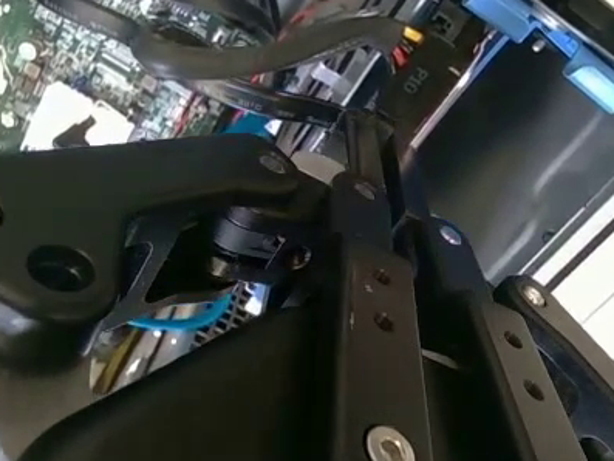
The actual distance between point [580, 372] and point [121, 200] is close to 7.9 cm.
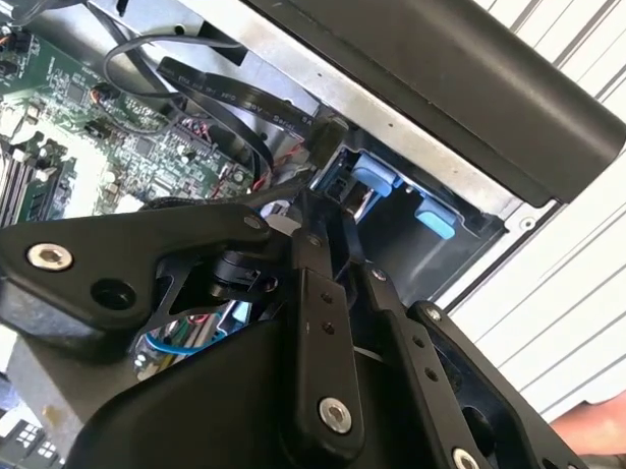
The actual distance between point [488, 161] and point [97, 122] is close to 28.1 cm.
